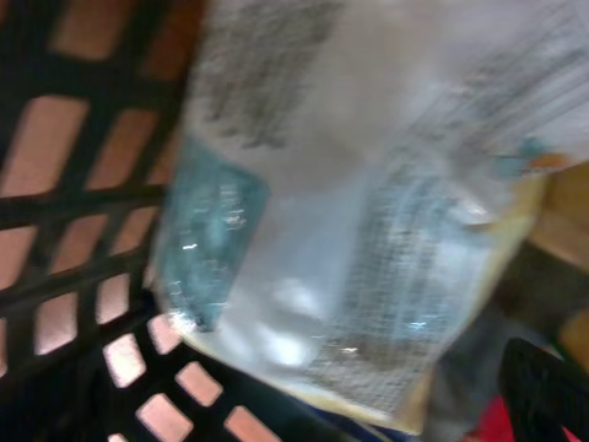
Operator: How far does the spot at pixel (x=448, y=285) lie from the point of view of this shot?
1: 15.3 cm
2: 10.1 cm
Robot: 2
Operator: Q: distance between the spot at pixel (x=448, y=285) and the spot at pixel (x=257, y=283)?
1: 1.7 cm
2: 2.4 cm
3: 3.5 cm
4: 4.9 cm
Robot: 4
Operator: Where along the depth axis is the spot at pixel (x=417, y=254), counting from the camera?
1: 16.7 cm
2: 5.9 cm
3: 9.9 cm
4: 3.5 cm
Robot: 3
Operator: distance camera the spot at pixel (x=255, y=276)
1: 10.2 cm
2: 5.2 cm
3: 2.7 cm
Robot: 1
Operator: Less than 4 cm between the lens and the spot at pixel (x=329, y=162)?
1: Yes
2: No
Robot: 2
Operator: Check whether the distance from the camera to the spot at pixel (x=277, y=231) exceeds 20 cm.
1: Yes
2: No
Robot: 2
